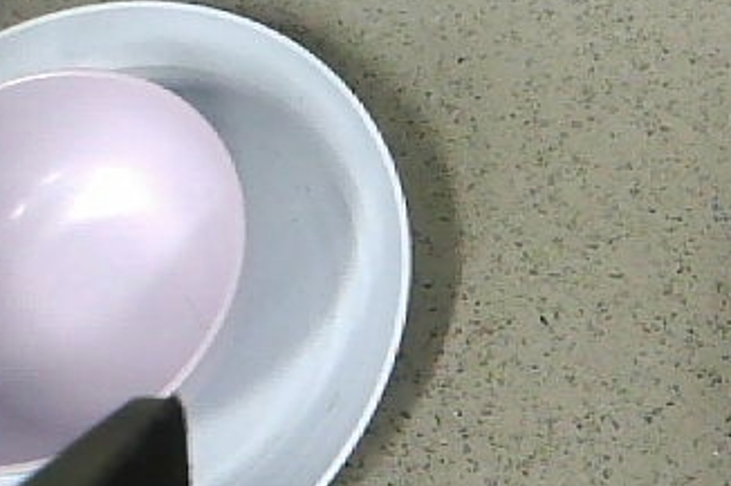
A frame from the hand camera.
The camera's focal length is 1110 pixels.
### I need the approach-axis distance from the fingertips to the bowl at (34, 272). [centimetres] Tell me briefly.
Around 26.4cm forward.

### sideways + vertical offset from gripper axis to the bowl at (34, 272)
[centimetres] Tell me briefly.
You'd move 16.6cm to the left and 9.4cm down.

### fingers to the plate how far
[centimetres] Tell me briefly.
Roughly 26.5cm.

